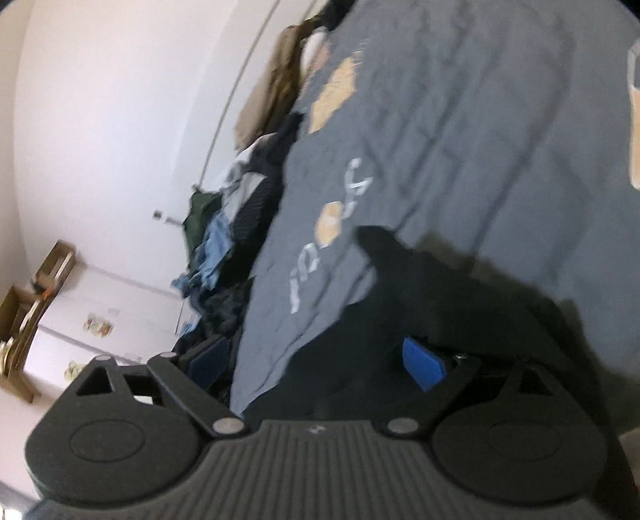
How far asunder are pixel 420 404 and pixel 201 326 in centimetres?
70.6

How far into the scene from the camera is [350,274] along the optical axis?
0.939 ft

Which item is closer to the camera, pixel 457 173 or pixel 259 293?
pixel 457 173

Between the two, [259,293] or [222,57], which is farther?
[222,57]

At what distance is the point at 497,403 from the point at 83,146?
2.34 m

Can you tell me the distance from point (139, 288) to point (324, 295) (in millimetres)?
2587

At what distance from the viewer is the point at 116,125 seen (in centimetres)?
141.9

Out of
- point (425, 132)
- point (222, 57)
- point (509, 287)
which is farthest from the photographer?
point (222, 57)

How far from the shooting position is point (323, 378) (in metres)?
0.20

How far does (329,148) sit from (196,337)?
518 millimetres

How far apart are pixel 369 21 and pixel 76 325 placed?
2.60m

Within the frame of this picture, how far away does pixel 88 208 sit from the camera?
1.79 m

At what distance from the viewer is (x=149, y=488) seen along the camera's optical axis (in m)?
0.04

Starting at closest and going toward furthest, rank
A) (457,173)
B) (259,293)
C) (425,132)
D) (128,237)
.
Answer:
(457,173) < (425,132) < (259,293) < (128,237)

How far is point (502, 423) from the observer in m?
0.05

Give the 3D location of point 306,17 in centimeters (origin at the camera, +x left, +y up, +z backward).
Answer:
(4.7, 124.3, -108.2)

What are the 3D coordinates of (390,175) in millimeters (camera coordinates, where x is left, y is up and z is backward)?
(-71, 88, -268)

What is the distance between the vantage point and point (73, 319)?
5.824ft

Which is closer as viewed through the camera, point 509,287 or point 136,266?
point 509,287

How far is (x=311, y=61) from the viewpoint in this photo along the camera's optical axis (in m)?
1.01

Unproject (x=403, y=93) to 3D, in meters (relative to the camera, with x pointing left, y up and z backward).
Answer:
(-0.096, 0.191, -0.274)

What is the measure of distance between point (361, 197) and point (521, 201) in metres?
0.20

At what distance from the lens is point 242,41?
1176 mm
